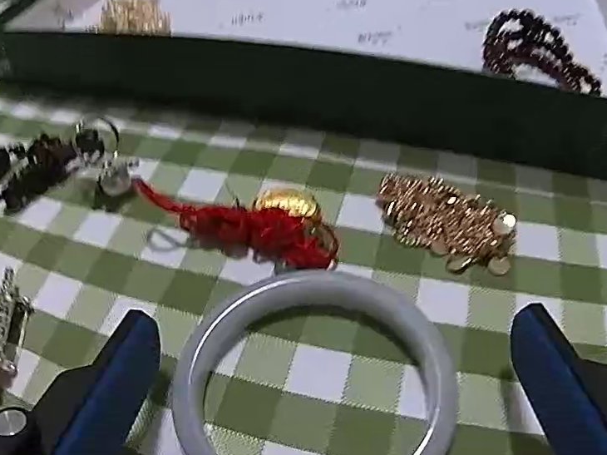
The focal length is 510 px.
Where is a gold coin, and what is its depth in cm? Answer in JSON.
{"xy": [289, 200], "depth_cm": 16.5}
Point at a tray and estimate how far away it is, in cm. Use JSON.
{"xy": [331, 19], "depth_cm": 26.5}
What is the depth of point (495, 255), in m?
0.150
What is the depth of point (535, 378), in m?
0.098
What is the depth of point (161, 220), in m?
0.166
